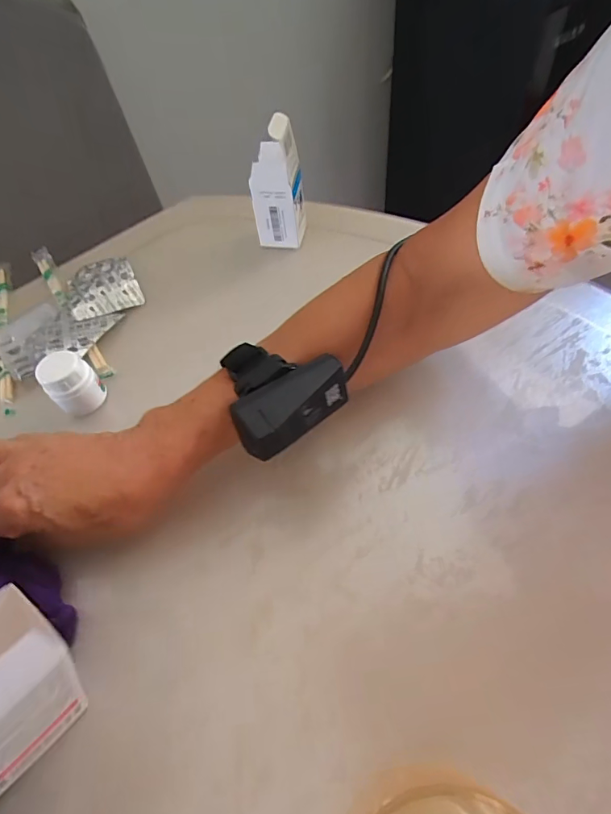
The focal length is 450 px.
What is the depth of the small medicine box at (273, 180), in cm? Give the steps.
Endpoints: (274, 113), (288, 249)
Physical size ≈ 13.0 cm
Apparent size = √((288 - 274)² + (249 - 113)²) = 137 px
Distance = focal length · physical size / apparent size = 450 · 13.0 / 137 = 42.7 cm
